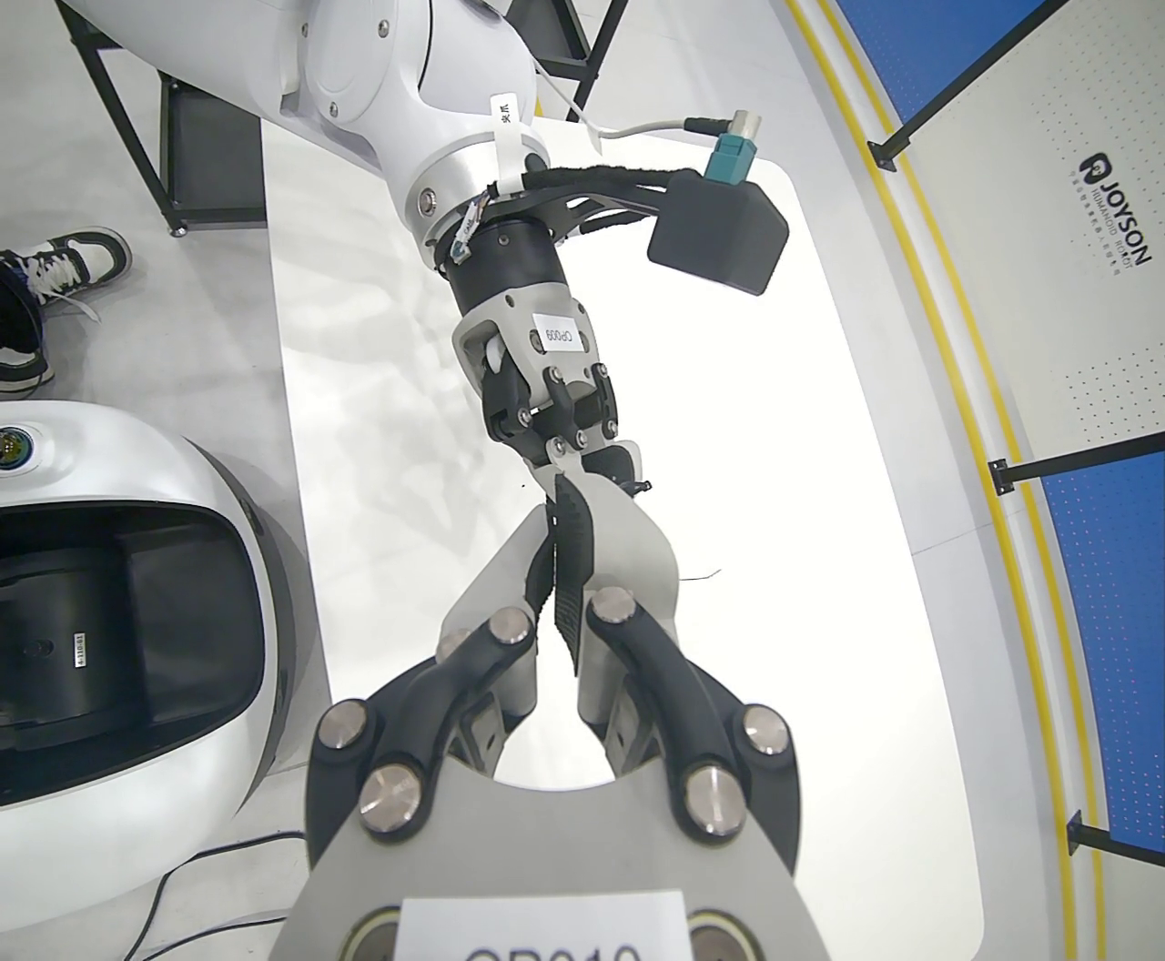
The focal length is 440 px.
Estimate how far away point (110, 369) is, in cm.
74.4
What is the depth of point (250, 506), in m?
0.62
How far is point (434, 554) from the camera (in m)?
0.32
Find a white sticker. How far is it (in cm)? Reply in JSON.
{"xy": [644, 925], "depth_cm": 4.7}
